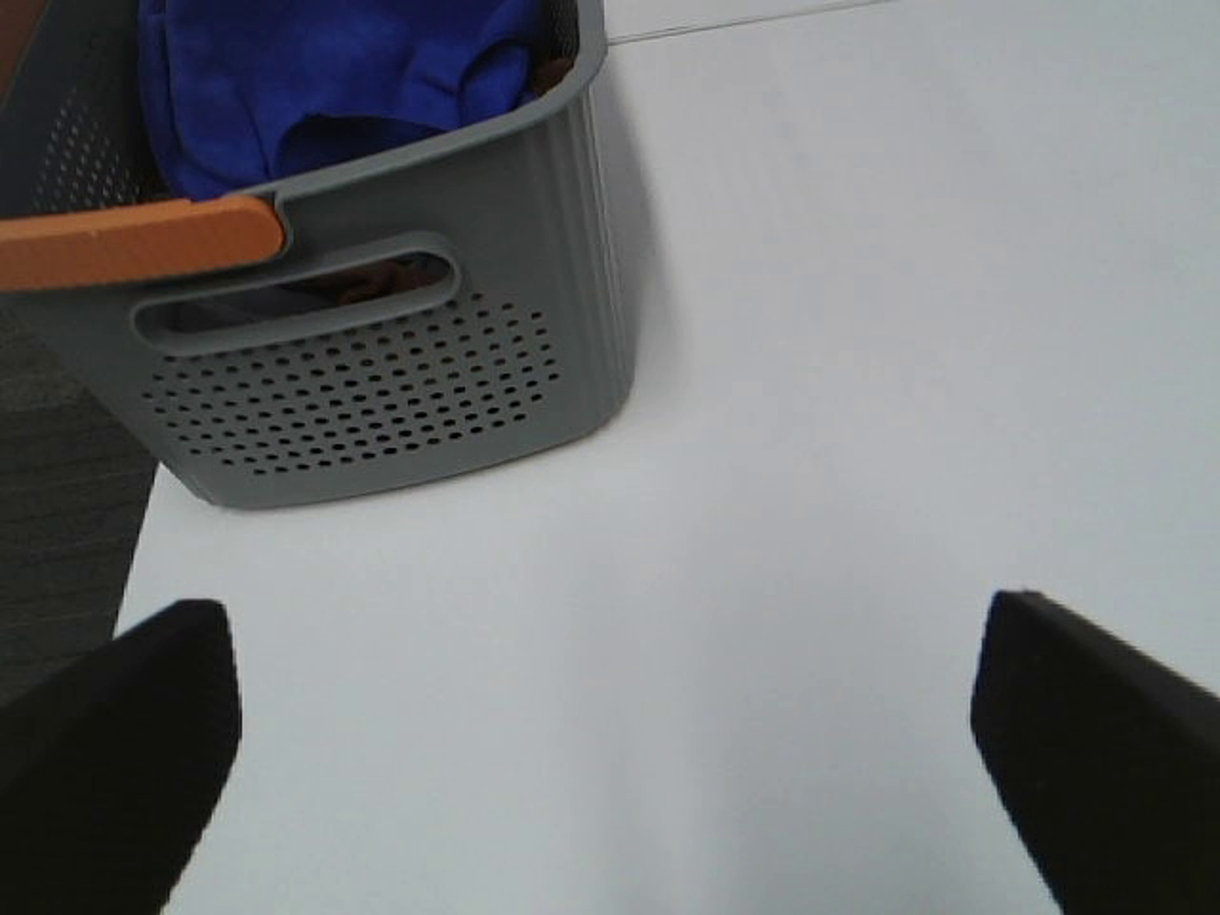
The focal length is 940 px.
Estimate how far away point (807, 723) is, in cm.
37.1
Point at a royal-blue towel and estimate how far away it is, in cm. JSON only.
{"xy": [326, 77], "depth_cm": 56.2}
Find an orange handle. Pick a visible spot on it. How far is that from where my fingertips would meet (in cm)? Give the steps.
Where the fingertips would meet: at (606, 663), depth: about 12.1 cm
Orange handle: at (134, 244), depth: about 31.3 cm
Ahead = object depth - fingertip depth = 31.3 - 12.1 = 19.2 cm
Right of the fingertips: about -15.5 cm
Down from the fingertips: about -8.8 cm
Distance = sqrt(ahead^2 + right^2 + down^2) = sqrt(19.2^2 + (-15.5)^2 + (-8.8)^2) = 26.2 cm
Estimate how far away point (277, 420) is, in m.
0.41
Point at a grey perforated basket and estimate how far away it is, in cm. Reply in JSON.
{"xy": [382, 380], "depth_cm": 39.6}
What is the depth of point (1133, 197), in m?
0.53
